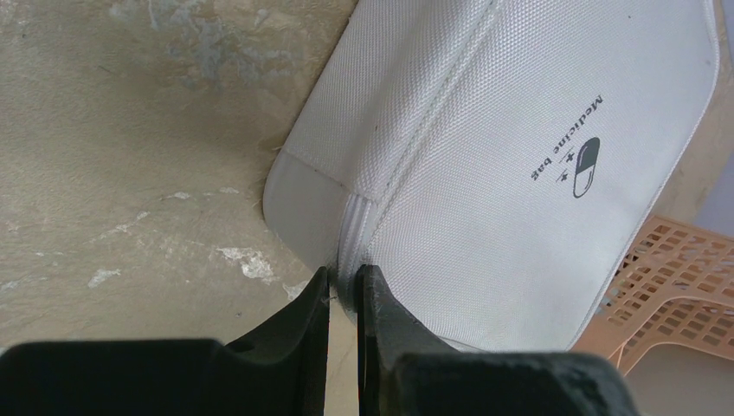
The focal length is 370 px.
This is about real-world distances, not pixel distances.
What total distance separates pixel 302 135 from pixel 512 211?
10.9 centimetres

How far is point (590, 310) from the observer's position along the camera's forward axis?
0.878 feet

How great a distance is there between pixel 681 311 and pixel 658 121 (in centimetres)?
40.9

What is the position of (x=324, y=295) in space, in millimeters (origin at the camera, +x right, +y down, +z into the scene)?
(-15, 25, 113)

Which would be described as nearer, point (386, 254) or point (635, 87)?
point (386, 254)

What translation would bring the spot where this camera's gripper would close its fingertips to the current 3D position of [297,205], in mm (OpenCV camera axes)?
(-26, -28, 20)

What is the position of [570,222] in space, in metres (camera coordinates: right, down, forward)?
(0.117, 0.006, 0.218)

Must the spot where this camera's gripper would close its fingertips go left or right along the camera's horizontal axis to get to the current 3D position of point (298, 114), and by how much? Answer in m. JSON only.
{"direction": "left", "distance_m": 0.032}

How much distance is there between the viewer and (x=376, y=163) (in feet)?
0.438

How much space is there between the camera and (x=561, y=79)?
6.56 inches

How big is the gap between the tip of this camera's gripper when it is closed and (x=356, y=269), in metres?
0.007

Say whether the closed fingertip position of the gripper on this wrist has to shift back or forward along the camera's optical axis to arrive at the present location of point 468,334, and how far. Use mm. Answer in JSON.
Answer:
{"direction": "forward", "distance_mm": 48}

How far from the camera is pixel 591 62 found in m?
0.175

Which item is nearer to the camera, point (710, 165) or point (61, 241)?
point (61, 241)

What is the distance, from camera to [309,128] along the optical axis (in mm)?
172

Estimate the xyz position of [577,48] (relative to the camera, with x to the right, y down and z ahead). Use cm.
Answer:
(9.2, -7.3, 16.5)

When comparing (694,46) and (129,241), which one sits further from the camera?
(694,46)

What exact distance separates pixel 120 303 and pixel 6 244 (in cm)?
5.1

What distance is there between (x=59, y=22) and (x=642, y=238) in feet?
2.106

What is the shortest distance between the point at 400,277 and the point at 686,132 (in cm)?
24.9

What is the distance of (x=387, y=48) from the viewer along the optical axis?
0.489 feet

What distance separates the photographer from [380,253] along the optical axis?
5.70 inches

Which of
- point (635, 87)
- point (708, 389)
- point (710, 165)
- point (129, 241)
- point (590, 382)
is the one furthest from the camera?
point (710, 165)

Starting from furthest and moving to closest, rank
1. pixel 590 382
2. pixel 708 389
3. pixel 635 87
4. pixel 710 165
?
1. pixel 710 165
2. pixel 708 389
3. pixel 635 87
4. pixel 590 382

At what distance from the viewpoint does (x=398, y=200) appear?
14.0 cm

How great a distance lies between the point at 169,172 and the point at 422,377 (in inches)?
6.89

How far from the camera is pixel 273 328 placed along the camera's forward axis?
8.6cm
